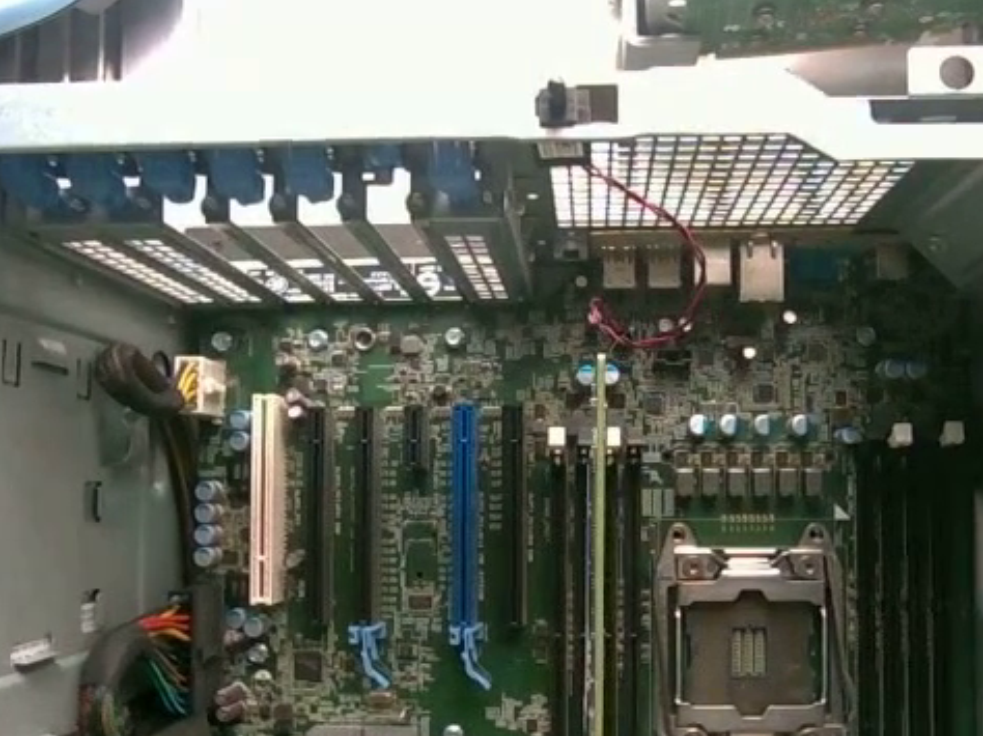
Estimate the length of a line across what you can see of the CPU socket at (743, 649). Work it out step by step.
Physical span ~ 7.6 cm
Endpoints: (656, 649), (845, 649)
Span in the image = 845 - 656 = 189 px
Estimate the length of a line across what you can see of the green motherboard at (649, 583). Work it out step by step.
Physical span ~ 30.5 cm
Endpoints: (229, 594), (967, 575)
Span in the image = sqrt((967 - 229)**2 + (594 - 575)**2) = 738 px
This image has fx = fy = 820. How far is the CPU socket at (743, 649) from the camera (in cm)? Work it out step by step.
Distance from the camera = focal length * physical span / span in the image = 820 * 7.6 / 189 = 33.0 cm
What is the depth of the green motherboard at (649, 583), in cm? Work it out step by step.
Distance from the camera = focal length * physical span / span in the image = 820 * 30.5 / 738 = 33.9 cm
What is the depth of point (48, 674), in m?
0.263
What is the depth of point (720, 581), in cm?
32.9
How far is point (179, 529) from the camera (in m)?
0.348
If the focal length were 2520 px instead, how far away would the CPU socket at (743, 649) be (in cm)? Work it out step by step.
Distance from the camera = focal length * physical span / span in the image = 2520 * 7.6 / 189 = 101.3 cm
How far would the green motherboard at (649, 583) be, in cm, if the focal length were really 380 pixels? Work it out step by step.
Distance from the camera = focal length * physical span / span in the image = 380 * 30.5 / 738 = 15.7 cm
